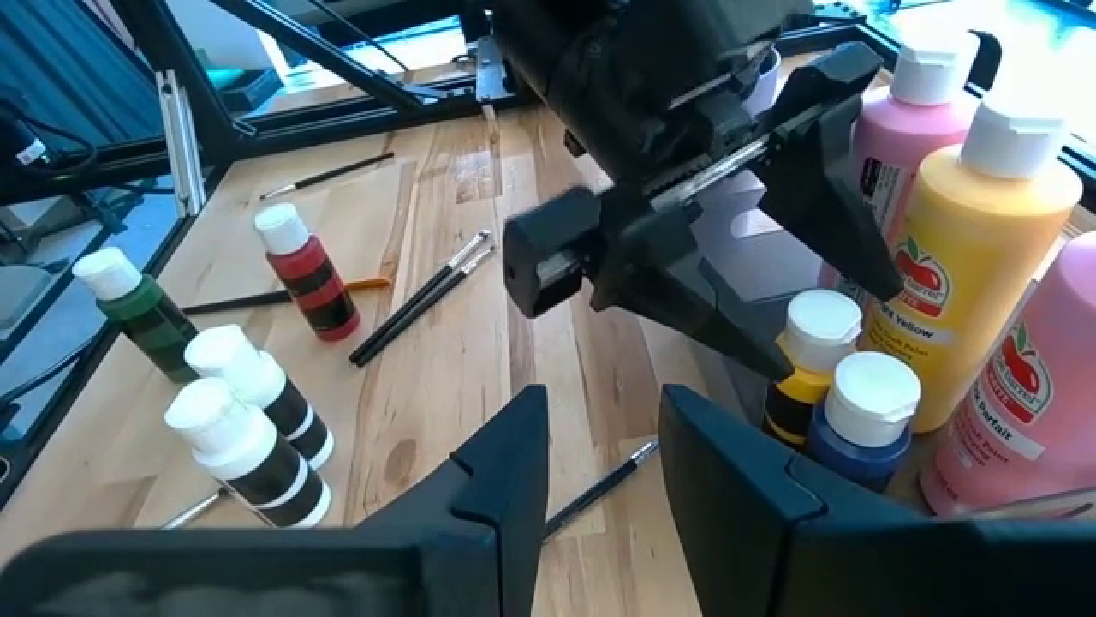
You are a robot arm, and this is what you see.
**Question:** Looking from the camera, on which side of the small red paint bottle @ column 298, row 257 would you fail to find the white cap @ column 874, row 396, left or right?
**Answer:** left

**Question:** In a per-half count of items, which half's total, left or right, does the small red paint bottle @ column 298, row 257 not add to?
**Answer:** right

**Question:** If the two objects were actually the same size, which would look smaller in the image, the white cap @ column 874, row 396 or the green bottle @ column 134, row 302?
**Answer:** the green bottle

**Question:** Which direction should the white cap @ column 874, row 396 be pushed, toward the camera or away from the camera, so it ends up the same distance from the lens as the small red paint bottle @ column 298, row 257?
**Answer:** away from the camera

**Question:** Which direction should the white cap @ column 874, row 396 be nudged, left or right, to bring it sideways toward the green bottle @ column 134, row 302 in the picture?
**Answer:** left

